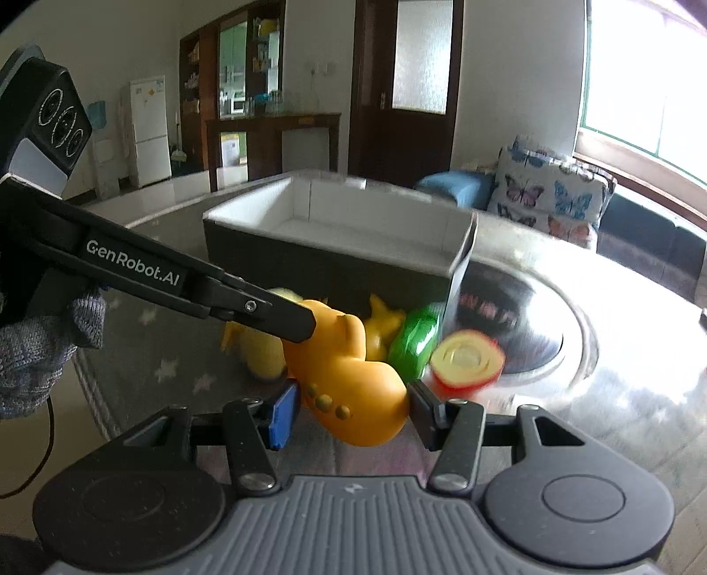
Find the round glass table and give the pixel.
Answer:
(588,354)

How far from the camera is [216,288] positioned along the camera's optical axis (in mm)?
109

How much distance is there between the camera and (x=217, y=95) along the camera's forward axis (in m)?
3.379

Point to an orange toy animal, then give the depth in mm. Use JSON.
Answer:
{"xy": [349, 389], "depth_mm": 125}

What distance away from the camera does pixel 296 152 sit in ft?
8.762

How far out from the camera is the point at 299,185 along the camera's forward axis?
46.5 cm

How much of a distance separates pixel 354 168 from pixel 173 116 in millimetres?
3039

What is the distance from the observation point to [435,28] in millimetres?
1716

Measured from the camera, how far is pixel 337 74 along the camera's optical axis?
2.088 m

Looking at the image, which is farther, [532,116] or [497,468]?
[532,116]

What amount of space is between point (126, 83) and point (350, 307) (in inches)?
182.93

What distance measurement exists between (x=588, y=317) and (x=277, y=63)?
10.269 feet

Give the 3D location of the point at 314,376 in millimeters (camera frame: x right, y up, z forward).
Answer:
(-17, -30, 136)

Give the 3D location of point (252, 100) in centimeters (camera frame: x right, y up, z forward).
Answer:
(-86.8, 177.1, 232.9)

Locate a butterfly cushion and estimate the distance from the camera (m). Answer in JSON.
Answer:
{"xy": [548, 195], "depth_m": 1.321}

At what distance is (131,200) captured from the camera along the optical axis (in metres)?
3.001

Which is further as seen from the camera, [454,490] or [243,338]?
[243,338]

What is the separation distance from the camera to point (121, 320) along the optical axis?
0.937ft

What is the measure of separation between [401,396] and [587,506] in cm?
8.8

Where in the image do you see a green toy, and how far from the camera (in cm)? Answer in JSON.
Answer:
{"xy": [418, 339], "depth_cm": 22.9}

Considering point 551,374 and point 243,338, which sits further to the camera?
point 551,374
